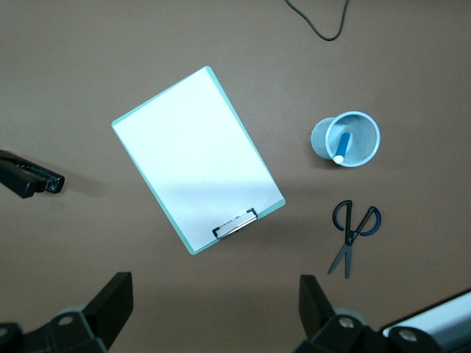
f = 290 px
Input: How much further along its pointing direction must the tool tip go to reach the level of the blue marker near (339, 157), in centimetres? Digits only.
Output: 28.8
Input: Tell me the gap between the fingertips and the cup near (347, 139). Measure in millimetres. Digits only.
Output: 413
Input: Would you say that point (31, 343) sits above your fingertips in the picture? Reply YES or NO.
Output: NO
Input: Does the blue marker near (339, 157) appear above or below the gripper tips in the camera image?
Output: above
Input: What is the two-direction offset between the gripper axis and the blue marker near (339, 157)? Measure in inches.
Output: right 6.8, up 2.3
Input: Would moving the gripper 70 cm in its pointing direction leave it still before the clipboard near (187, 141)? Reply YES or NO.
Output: NO
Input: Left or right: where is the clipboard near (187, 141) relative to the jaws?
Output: left
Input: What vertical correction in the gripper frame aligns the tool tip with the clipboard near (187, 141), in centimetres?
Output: up 8.4
